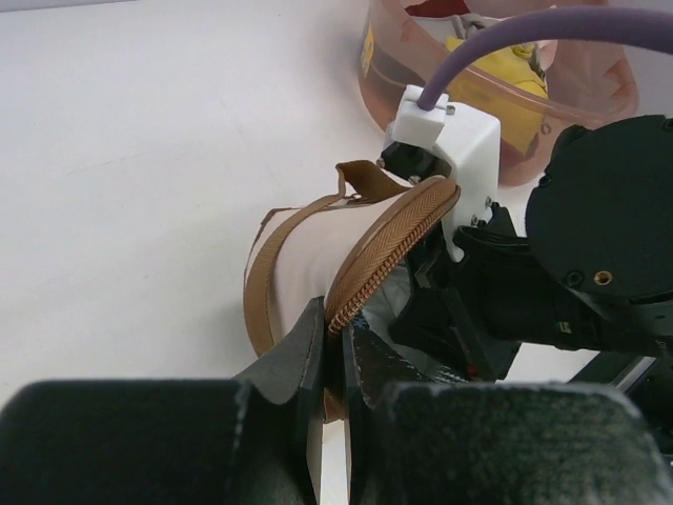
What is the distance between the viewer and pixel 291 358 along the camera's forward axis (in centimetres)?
9.1

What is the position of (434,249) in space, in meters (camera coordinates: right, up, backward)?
(0.048, 0.005, -0.207)

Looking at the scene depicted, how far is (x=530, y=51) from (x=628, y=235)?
54.3 centimetres

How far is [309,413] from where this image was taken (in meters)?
0.069

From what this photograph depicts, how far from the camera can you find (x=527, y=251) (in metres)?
0.191

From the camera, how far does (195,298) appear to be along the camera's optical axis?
382 millimetres

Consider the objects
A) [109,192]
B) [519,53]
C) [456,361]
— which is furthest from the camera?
[519,53]

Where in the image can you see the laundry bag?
(310, 254)

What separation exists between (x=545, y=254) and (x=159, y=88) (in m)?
0.494

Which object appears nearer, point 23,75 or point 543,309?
point 543,309

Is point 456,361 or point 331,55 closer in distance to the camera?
point 456,361

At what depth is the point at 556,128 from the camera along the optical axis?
46.0cm

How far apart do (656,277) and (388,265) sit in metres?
0.080

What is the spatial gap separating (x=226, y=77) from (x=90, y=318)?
0.343m

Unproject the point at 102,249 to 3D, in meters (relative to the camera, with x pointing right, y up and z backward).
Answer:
(-0.220, 0.009, -0.380)

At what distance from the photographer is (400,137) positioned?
7.26 inches

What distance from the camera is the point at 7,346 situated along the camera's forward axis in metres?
0.324

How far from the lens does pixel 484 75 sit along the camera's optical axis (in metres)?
0.404
